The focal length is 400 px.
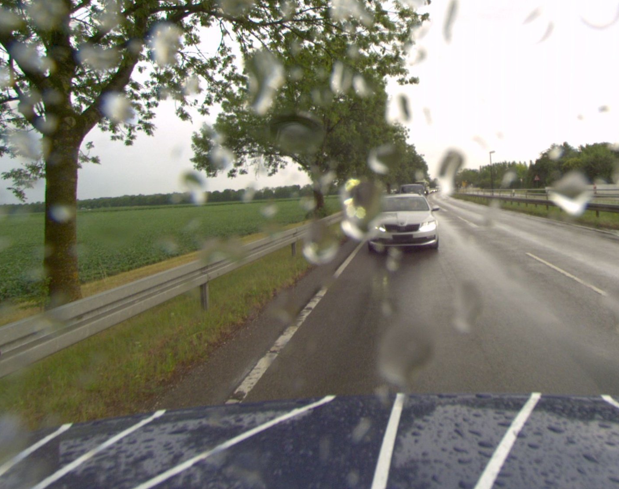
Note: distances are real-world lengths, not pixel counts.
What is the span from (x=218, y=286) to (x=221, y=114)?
20.0 meters

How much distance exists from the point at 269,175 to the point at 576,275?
26701mm

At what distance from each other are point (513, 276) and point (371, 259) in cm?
359

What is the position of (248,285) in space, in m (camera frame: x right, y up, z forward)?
(-0.97, -0.70, 7.70)

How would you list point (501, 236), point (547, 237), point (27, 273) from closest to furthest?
point (547, 237) → point (501, 236) → point (27, 273)

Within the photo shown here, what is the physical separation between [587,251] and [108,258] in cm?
1876

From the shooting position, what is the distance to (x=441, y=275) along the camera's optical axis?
7.43 metres

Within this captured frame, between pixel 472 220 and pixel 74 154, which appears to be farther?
pixel 472 220

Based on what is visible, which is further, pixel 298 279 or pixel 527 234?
pixel 527 234

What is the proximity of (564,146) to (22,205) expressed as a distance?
217 ft

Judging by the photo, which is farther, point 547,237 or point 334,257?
point 547,237

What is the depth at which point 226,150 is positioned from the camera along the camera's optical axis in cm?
2552

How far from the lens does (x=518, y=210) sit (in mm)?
22607

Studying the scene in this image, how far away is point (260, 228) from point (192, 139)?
10114 mm

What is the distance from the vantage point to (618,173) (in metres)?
33.1

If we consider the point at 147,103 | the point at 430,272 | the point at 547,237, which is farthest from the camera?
the point at 147,103

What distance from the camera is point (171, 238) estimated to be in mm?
29898

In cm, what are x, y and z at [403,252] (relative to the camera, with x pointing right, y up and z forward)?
(262, -24, 1078)

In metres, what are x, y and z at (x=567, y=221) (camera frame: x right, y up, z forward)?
(10.91, 0.84, 15.06)

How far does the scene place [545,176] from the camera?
2107 inches

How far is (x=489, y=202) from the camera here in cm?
3270

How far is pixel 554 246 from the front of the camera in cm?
961

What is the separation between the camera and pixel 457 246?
10716 millimetres
